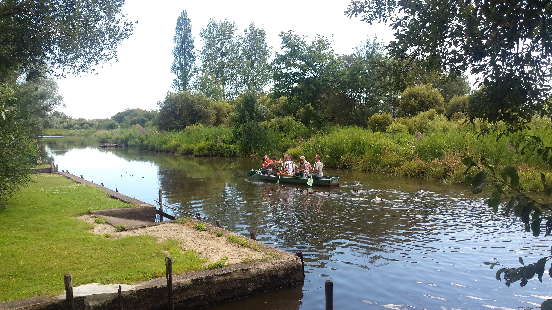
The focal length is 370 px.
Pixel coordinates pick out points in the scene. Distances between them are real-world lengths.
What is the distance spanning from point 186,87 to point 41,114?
77.9 feet

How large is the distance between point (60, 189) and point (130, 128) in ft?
150

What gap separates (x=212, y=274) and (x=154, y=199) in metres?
7.54

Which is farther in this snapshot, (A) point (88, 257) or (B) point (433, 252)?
(B) point (433, 252)

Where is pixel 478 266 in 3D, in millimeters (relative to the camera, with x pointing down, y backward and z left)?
(1960, -6578, -3575)

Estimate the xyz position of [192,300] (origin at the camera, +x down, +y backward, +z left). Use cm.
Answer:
(197, -502, 112)

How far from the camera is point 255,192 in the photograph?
1471 centimetres

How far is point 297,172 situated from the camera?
1678 cm

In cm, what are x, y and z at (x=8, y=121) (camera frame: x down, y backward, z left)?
(-76, -836, 599)

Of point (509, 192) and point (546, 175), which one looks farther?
point (546, 175)

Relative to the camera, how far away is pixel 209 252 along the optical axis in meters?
6.13

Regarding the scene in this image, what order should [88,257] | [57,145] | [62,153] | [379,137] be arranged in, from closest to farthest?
1. [88,257]
2. [379,137]
3. [62,153]
4. [57,145]

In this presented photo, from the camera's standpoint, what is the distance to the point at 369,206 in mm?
11289

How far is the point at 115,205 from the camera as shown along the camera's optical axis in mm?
9602

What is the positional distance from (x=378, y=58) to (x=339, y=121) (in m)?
6.28

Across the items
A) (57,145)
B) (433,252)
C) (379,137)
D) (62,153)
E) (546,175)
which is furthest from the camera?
(57,145)

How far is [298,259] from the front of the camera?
5922mm

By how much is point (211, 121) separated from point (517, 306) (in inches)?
1518

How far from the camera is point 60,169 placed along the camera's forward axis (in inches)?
876

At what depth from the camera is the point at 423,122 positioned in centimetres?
2325

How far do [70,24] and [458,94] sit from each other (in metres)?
35.2

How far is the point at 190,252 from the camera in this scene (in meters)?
6.08

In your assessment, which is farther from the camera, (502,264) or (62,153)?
(62,153)
